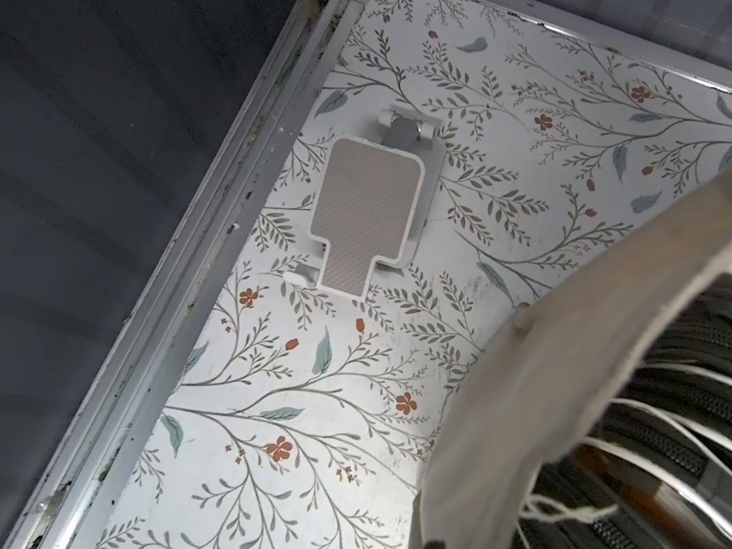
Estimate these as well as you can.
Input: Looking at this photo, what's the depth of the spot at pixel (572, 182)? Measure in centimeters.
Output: Roughly 34.4 cm
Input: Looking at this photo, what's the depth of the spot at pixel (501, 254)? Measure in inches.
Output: Roughly 13.1 in
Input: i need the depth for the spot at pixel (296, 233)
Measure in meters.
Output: Roughly 0.363 m
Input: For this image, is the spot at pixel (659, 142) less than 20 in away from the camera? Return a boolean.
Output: True
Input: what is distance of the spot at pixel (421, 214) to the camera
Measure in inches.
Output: Roughly 13.7 in
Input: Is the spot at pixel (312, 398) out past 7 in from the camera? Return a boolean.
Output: True
